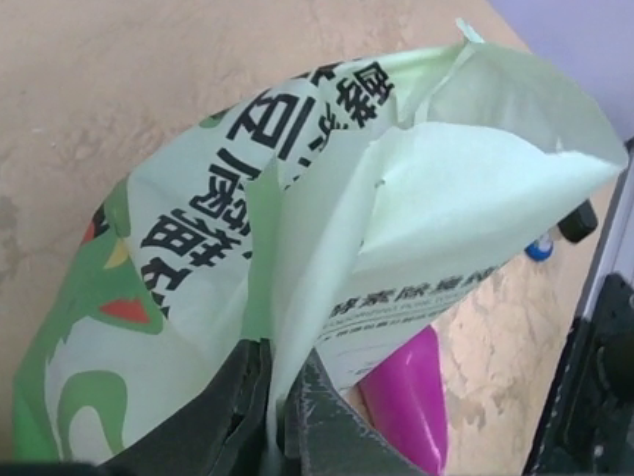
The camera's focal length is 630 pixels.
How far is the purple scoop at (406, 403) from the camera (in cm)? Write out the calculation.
Actual size ≈ 4.9 cm
Edge pixels: (368, 408), (444, 399)
Apparent size = √((444 − 368)² + (408 − 399)²) = 77 px
Distance = focal length × actual size / apparent size = 630 × 4.9 / 77 = 40.1 cm
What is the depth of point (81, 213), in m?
0.374
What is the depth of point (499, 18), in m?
0.667
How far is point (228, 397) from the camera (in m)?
0.102
